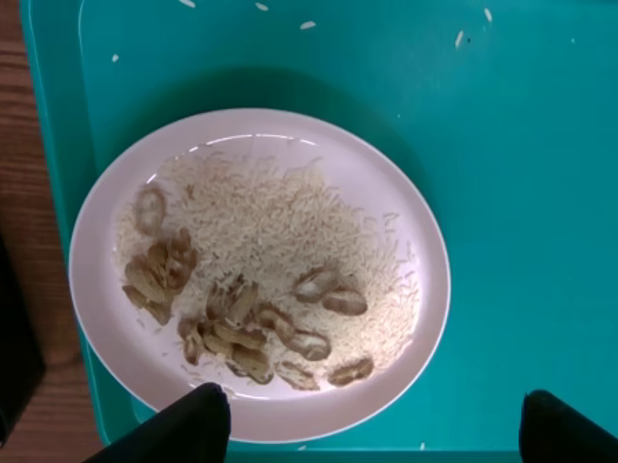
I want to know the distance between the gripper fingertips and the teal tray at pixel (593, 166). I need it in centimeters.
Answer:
Estimated at 19.7 cm.
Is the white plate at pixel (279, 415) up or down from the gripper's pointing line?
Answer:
Shift down.
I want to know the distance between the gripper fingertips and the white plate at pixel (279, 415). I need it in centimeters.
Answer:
Estimated at 19.2 cm.
